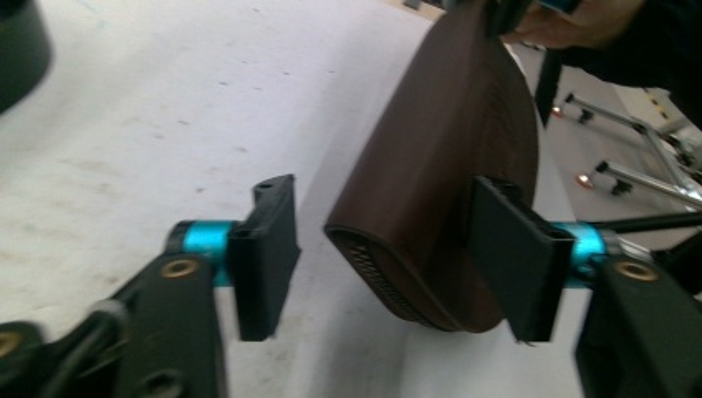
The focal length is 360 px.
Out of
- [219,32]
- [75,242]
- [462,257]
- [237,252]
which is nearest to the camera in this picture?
[237,252]

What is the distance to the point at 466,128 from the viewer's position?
10.3cm

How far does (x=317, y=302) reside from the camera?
0.442 feet

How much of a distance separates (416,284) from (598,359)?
0.039m

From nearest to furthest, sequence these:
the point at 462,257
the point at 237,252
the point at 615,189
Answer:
the point at 237,252, the point at 462,257, the point at 615,189

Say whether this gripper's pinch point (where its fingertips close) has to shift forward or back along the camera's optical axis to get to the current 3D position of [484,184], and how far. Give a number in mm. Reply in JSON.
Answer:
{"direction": "back", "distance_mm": 18}

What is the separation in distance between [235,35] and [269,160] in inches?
4.79

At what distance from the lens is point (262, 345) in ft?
0.393

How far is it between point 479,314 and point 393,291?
0.105 feet

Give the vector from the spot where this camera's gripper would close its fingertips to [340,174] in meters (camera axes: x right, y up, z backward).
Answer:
(-0.015, 0.020, -0.070)

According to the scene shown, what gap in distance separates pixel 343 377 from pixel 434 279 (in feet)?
0.176

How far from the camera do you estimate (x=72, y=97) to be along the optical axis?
16.9cm

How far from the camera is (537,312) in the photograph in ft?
0.240

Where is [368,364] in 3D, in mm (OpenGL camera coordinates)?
(6, -58, -125)

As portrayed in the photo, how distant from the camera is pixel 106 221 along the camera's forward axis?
13.3 cm

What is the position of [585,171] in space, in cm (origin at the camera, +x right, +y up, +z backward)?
(97.2, 11.4, -148.4)

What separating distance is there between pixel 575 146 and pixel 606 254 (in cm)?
182.3

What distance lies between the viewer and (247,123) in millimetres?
189

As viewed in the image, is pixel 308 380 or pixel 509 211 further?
pixel 308 380

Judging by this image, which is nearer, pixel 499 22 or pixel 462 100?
pixel 462 100

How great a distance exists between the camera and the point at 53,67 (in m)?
0.178

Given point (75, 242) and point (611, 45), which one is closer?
point (75, 242)

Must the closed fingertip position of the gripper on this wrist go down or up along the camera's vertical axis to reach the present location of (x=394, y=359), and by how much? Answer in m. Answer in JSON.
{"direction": "down", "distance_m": 0.050}

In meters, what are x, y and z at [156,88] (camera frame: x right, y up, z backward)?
(-0.103, 0.058, -0.189)

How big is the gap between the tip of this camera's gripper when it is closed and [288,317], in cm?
4.9

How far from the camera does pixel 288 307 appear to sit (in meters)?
0.131

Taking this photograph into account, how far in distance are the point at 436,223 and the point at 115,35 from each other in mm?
222
